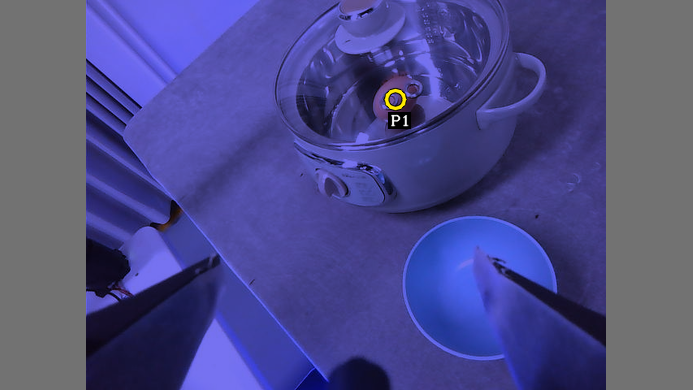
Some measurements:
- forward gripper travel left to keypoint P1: 9.1 inches
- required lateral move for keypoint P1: Right
